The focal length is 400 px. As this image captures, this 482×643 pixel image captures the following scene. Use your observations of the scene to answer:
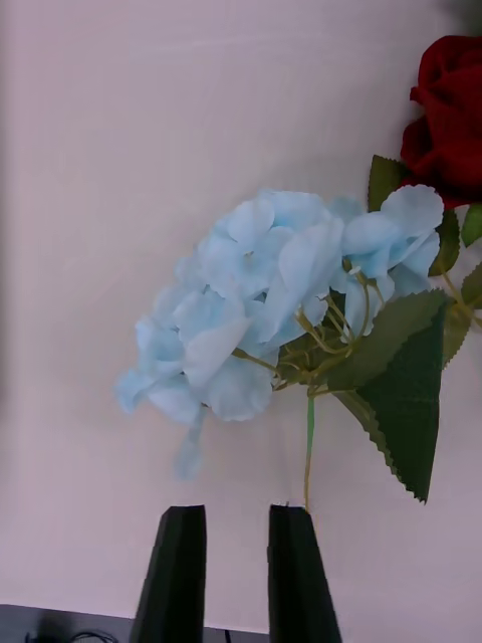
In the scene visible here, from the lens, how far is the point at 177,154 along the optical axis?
21.1 centimetres

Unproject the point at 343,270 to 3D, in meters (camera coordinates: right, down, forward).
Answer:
(0.048, -0.023, 0.179)

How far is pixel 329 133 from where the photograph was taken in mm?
207

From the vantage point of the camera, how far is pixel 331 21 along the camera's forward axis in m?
0.191

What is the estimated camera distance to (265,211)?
0.595 ft

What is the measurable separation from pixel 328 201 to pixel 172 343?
0.117 m

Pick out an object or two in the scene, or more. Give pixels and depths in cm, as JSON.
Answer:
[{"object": "blue flowers", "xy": [261, 301], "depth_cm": 16.7}]

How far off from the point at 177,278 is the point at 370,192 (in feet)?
0.388

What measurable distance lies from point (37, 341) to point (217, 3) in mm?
213

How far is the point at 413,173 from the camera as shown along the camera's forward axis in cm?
20.1

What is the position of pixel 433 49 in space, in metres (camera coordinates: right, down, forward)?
(0.090, -0.126, 0.180)

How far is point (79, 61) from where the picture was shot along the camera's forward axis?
0.198m

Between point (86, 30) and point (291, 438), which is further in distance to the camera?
point (291, 438)

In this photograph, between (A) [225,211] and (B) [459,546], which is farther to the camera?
(B) [459,546]

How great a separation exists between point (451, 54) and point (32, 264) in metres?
0.242

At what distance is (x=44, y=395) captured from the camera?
0.261 m

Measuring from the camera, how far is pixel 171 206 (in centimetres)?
22.0

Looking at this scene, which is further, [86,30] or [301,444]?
[301,444]
